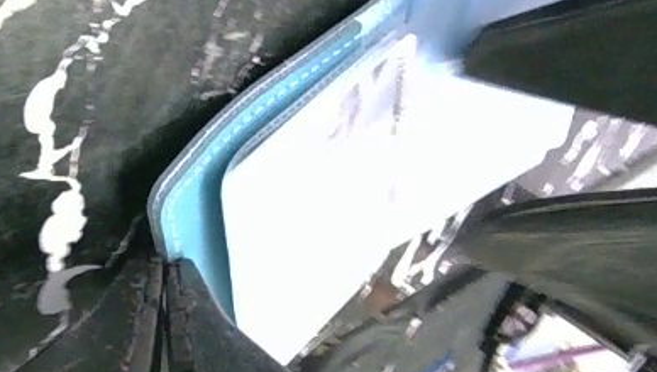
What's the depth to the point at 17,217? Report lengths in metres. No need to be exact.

Looks like 0.11 m.

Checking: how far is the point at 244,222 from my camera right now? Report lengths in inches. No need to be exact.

The camera is 6 in from the point at 244,222.

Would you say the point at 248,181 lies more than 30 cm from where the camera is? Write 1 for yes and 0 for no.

0

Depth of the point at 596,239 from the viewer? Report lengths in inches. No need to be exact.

Its depth is about 6 in.

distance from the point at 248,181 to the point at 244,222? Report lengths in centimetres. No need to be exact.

roughly 1 cm

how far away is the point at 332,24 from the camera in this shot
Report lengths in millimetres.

About 151 mm.

